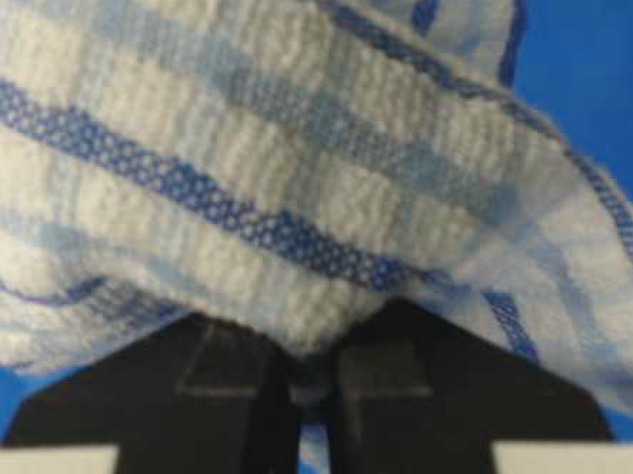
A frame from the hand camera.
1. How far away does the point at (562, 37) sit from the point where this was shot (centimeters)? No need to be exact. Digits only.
42
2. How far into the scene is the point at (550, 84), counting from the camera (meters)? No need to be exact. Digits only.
0.40
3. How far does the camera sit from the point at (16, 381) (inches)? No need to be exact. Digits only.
14
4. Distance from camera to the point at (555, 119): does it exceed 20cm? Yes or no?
Yes
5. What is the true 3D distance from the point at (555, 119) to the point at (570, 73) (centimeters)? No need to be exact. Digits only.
3
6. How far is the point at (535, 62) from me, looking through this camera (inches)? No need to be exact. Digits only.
16
